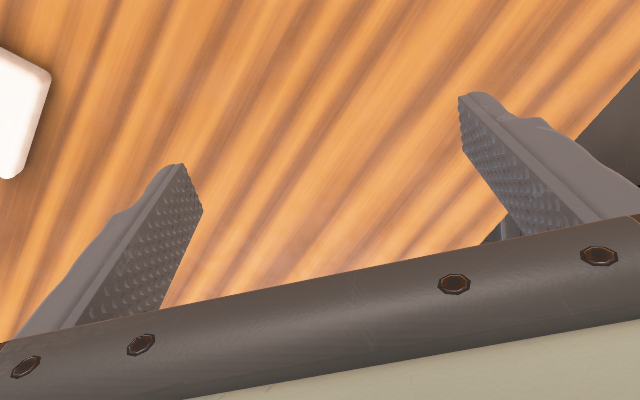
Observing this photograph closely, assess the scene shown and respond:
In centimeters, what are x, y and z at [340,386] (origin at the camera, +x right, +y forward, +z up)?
(0.3, 5.6, -2.3)

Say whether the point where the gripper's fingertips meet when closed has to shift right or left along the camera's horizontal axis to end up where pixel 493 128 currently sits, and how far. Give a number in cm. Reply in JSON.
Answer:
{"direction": "right", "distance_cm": 5.2}

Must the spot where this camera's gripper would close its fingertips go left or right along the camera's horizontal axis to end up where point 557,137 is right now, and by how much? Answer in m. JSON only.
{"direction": "right", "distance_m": 0.063}

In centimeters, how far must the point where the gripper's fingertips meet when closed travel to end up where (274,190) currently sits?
30.9

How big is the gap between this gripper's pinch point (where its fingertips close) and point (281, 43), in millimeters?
268

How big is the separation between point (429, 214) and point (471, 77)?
0.15 meters

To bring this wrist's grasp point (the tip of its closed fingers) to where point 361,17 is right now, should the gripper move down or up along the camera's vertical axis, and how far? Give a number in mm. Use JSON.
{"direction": "up", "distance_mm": 146}

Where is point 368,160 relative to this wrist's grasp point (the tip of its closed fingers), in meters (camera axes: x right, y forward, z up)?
(0.049, 0.289, 0.024)

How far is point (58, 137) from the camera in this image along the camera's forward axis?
0.46 meters

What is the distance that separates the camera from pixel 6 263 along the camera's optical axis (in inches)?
21.08

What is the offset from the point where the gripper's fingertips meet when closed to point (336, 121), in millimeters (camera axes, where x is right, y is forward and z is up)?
(15, 269, 61)

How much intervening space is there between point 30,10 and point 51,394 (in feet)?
1.47

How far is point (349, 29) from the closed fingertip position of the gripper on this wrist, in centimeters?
26.8

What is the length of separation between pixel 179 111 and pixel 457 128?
0.28 meters

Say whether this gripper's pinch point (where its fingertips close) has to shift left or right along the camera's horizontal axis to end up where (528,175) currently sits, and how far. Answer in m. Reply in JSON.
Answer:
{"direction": "right", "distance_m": 0.052}

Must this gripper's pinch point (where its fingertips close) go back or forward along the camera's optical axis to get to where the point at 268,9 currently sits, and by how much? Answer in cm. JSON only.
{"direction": "forward", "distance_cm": 22.0}

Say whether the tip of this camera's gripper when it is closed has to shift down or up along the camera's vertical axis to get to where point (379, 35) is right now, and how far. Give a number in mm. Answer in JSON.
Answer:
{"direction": "up", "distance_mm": 133}

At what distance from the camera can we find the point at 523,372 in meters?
0.05

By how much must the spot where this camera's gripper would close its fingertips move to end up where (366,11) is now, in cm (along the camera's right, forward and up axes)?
(4.0, 22.1, 15.1)

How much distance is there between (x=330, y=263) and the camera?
0.54 metres
